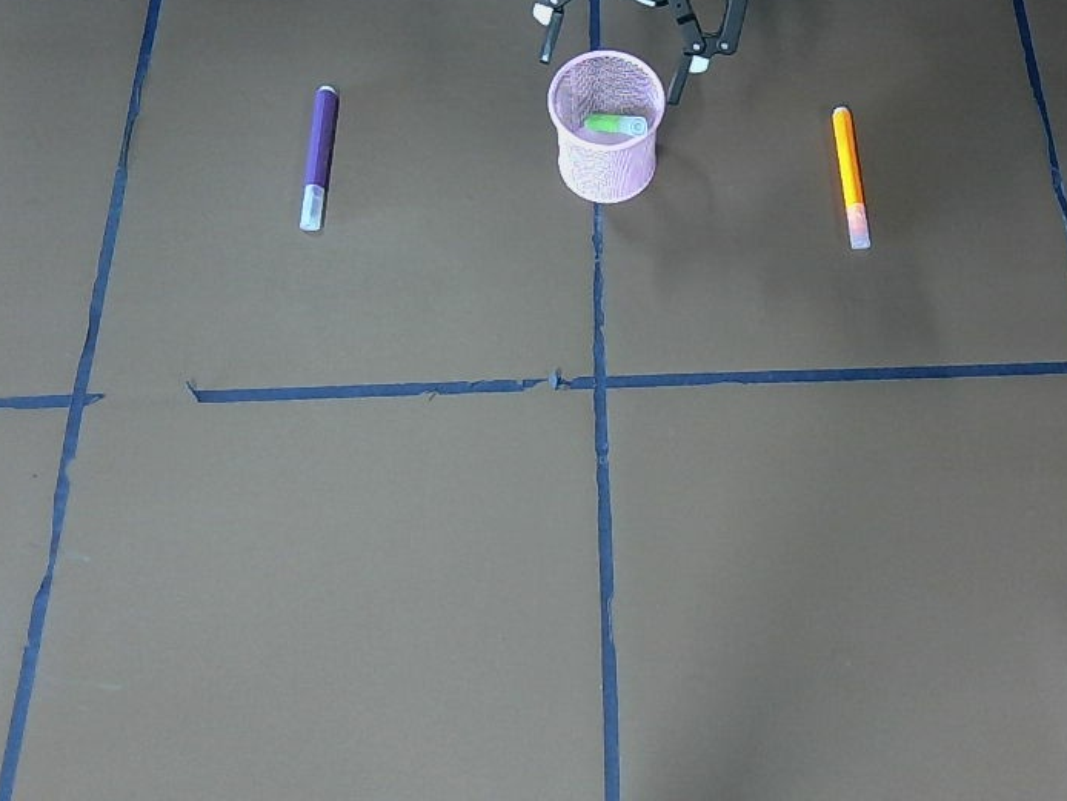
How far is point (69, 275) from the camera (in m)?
0.851
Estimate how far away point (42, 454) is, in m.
0.794
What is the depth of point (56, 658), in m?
0.739
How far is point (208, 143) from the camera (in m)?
0.908
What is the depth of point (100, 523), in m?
0.777
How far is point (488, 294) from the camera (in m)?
0.861
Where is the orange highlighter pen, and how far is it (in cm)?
(854, 185), 91.1 cm
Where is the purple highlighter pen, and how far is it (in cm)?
(325, 108), 91.8 cm
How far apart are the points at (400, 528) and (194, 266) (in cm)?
27.8
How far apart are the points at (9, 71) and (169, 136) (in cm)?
16.3
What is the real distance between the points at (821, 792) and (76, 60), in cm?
85.1
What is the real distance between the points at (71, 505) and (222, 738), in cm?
20.7
